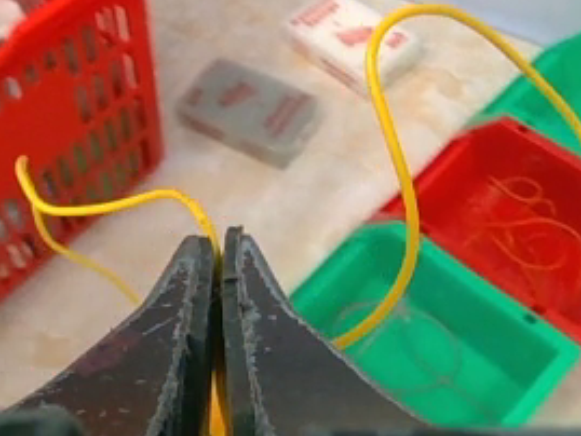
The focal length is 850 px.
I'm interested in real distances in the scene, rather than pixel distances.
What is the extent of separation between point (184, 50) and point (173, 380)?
743 mm

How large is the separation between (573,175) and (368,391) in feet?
1.81

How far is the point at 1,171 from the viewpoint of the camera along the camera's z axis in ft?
1.82

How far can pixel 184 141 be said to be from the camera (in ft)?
2.43

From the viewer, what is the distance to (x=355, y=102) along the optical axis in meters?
0.75

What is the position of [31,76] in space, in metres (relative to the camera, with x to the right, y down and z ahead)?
(-0.165, -0.090, 0.525)

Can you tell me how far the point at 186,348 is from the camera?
96 mm

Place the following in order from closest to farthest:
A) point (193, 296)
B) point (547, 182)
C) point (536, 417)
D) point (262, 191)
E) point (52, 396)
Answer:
1. point (52, 396)
2. point (193, 296)
3. point (536, 417)
4. point (547, 182)
5. point (262, 191)

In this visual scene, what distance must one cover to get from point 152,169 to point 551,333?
0.35m

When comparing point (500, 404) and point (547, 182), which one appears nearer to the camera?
point (500, 404)

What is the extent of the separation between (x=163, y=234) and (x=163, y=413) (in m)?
0.62

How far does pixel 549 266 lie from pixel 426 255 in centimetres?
12.3

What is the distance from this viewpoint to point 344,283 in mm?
617

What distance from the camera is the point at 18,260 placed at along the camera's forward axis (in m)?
0.64

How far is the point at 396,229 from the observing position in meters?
0.58

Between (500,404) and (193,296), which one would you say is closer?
(193,296)

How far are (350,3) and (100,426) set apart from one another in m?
0.74

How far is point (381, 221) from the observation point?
612 millimetres

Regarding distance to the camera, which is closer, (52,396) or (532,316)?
(52,396)

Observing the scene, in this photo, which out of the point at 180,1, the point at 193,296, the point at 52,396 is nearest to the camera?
the point at 52,396

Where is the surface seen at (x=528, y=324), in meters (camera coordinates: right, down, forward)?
(0.144, 0.064, 0.533)

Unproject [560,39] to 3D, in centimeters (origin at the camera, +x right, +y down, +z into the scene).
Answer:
(22.3, -14.8, 70.0)

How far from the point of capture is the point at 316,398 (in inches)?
3.25
